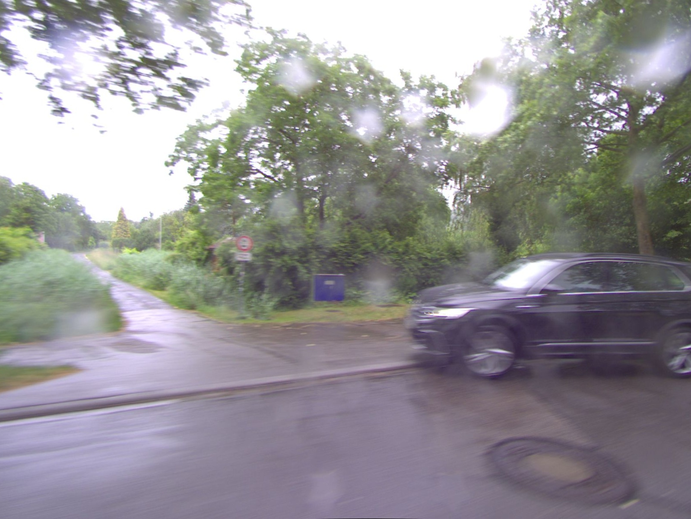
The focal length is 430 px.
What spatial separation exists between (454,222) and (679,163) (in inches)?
528

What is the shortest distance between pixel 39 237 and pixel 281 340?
32.3 meters

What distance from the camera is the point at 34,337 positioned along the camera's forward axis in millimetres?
12101

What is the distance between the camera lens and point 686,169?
23569 millimetres

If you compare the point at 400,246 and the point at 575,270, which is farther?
the point at 400,246

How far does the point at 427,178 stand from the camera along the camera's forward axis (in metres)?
27.5

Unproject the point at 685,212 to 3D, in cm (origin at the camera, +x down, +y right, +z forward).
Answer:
(-303, 2288, 2726)

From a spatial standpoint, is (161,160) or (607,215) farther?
(607,215)

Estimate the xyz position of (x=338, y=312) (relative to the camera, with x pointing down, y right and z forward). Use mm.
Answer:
(1977, -240, 16484)

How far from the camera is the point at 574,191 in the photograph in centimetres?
3105

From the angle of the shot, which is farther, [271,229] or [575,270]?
[271,229]

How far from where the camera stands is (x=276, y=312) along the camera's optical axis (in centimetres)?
1784

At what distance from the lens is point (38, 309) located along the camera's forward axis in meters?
13.2

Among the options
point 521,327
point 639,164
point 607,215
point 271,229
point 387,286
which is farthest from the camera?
point 607,215

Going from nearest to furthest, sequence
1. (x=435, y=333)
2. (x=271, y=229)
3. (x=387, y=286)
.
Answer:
(x=435, y=333) < (x=271, y=229) < (x=387, y=286)

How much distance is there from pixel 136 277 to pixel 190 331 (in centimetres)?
1834

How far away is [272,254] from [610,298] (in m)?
14.5

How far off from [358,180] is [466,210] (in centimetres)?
1071

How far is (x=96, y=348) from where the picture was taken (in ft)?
44.4

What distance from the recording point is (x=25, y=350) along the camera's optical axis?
34.6 ft

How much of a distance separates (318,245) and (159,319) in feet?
23.2

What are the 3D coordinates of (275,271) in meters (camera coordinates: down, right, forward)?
(0.49, -3.01, 18.56)

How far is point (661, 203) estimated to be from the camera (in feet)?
95.7
